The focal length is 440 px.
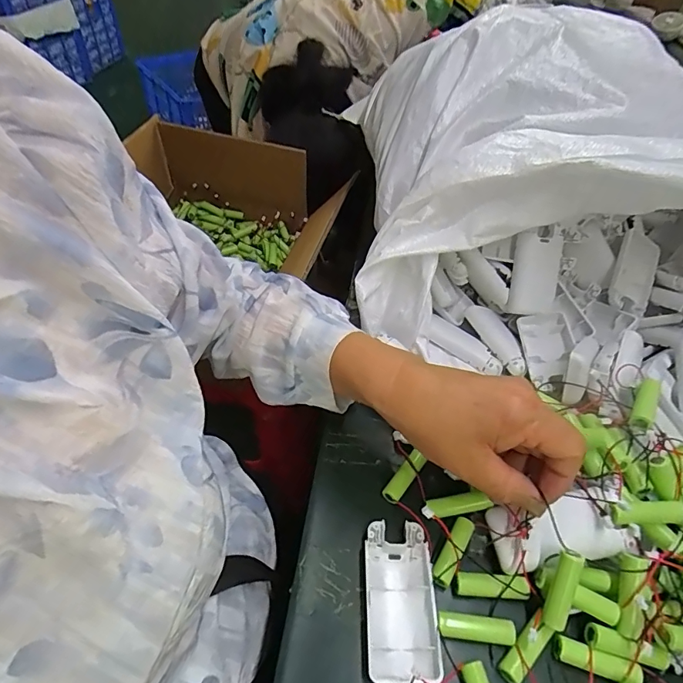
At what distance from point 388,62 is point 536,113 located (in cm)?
51.0

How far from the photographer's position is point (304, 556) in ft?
1.06

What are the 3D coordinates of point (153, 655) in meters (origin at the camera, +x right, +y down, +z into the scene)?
(-0.083, 0.138, 0.196)

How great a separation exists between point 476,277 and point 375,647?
1.136ft

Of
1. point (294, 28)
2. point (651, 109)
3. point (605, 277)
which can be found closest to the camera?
point (651, 109)

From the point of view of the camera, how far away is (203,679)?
29.0 cm

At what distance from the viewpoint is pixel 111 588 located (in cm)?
20.0

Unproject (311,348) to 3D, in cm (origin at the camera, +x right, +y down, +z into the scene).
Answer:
(-2.3, 0.5, 33.0)

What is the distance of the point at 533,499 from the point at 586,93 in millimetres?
374

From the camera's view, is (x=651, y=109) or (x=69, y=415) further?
(x=651, y=109)

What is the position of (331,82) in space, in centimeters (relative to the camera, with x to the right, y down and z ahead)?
(-1.7, -45.5, 77.9)

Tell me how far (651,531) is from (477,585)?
12.4 centimetres

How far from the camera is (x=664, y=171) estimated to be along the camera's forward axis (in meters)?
0.35

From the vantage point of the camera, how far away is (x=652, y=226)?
1.802ft

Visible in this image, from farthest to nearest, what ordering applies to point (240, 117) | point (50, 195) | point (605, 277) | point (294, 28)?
point (240, 117), point (294, 28), point (605, 277), point (50, 195)

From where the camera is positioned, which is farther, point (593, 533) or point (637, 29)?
point (637, 29)

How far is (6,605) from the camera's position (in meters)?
0.18

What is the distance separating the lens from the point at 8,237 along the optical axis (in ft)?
0.56

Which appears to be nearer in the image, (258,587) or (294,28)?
(258,587)

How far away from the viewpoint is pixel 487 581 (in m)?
0.30

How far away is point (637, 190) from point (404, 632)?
378 mm

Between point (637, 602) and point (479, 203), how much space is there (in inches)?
12.56

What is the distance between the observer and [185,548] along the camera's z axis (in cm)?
21.9
